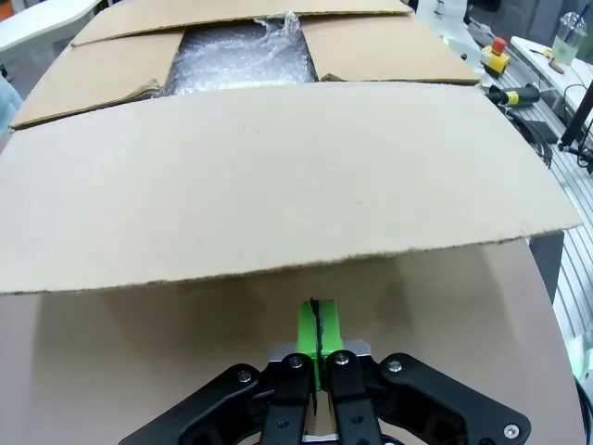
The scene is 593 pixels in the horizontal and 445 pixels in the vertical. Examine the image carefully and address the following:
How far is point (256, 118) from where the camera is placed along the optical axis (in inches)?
6.47

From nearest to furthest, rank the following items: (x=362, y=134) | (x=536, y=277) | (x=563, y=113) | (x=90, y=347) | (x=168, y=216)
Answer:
1. (x=168, y=216)
2. (x=362, y=134)
3. (x=90, y=347)
4. (x=536, y=277)
5. (x=563, y=113)

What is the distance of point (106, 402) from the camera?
172 mm

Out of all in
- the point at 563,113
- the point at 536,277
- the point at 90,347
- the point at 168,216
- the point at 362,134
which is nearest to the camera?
the point at 168,216

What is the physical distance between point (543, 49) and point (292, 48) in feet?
3.442

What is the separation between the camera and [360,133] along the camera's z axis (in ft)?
0.521

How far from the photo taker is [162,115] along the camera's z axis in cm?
16.7

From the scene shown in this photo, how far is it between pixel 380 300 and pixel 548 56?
1045mm

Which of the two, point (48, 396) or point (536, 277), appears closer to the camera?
point (48, 396)

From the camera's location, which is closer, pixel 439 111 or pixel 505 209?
pixel 505 209

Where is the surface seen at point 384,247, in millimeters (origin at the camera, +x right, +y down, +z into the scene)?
(32, 7, 116)

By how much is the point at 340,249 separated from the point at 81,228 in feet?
0.355

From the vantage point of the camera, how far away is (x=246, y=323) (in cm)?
21.1

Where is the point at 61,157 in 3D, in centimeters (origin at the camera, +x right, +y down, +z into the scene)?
(-12.9, -3.8, 15.1)

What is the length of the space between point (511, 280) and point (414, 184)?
169mm

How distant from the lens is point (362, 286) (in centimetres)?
22.9

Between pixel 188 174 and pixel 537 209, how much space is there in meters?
0.165

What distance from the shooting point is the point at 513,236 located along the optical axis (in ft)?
0.405

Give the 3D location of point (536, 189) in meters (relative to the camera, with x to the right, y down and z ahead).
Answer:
(0.124, -0.019, 0.140)

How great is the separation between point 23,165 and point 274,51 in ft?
0.650

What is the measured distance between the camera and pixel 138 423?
0.168 meters

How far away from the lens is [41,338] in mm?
190

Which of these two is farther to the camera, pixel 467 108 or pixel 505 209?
pixel 467 108
